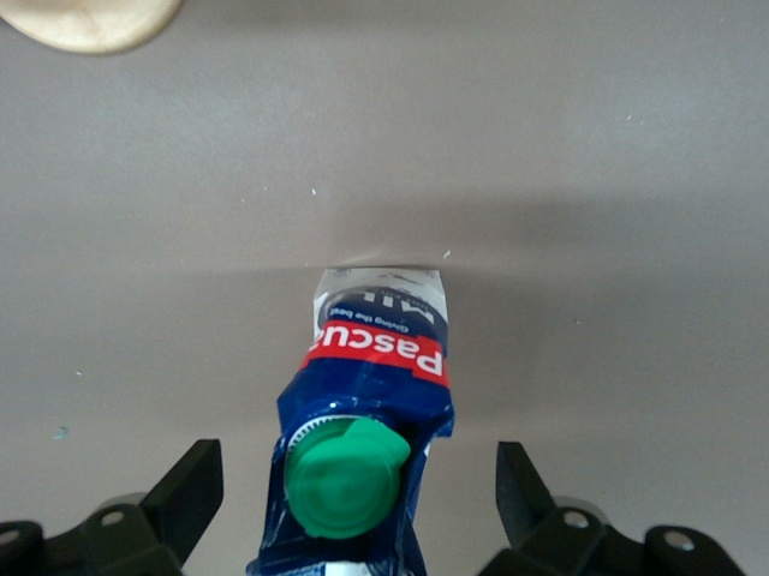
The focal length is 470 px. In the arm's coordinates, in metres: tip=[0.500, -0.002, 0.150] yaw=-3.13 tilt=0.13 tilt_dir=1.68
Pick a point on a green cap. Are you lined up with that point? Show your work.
Green cap: pixel (343, 468)
Where the gripper would land: (359, 469)
Offset right in the picture: about -0.002 m
Offset up in the picture: about 0.023 m
Picture right, in the arm's axes = (cos(yaw), sin(yaw)) = (cos(-3.13), sin(-3.13)) = (-1.000, -0.012)
Picture up, in the arm's axes = (-sin(yaw), cos(yaw)) = (0.012, -1.000)
Move = offset right * picture right + offset up * picture up = -0.002 * (-1.000, -0.012) + 0.023 * (0.012, -1.000) = (0.002, -0.023) m
New position = tip + move = (0.500, -0.002) + (0.002, -0.023) = (0.502, -0.025) m
Length of the move = sqrt(0.002^2 + (-0.023)^2) = 0.023 m
Lined up (within 0.02 m)? 0.023 >= 0.02, so no
